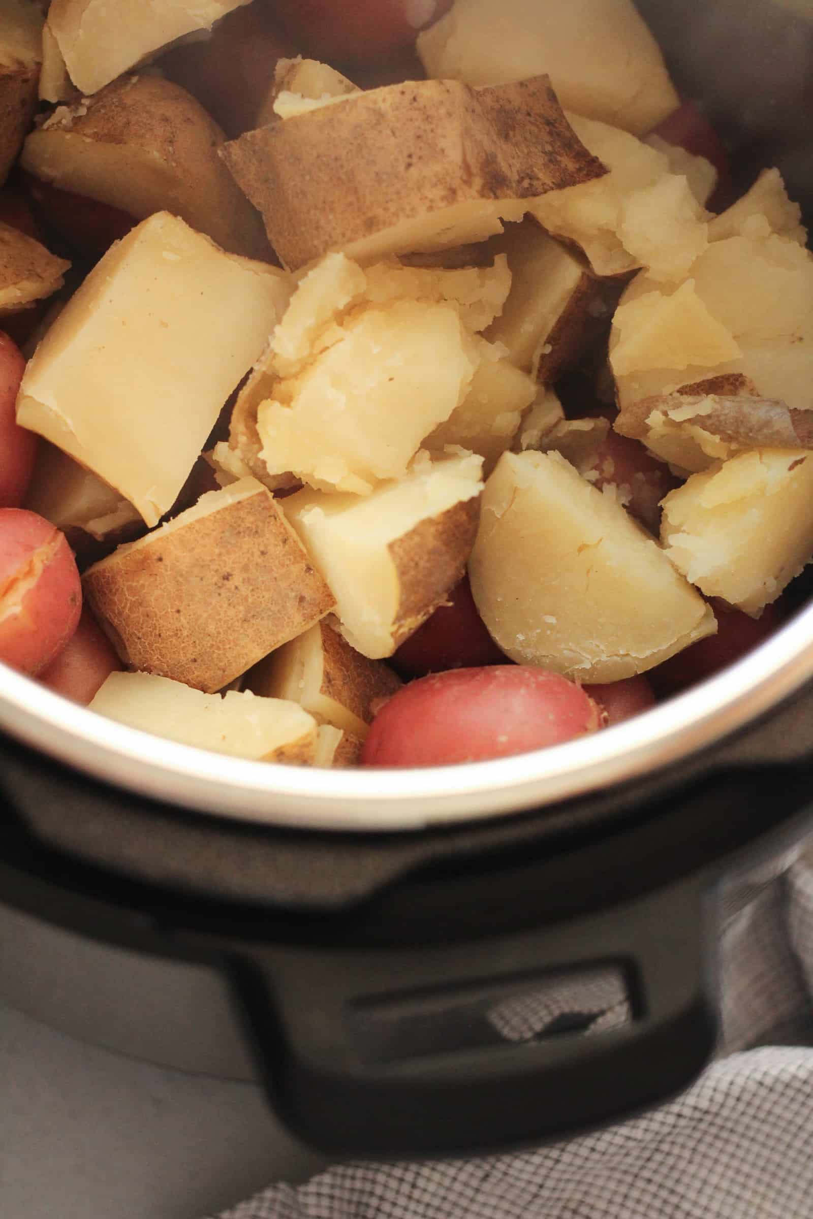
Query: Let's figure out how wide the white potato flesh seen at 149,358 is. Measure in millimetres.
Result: 46mm.
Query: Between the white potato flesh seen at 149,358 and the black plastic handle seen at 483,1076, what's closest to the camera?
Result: The black plastic handle.
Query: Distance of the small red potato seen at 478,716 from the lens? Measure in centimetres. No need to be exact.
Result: 40cm.
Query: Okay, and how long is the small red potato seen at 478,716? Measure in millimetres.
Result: 53mm.
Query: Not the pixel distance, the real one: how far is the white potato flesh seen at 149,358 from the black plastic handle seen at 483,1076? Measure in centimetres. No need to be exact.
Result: 19cm.
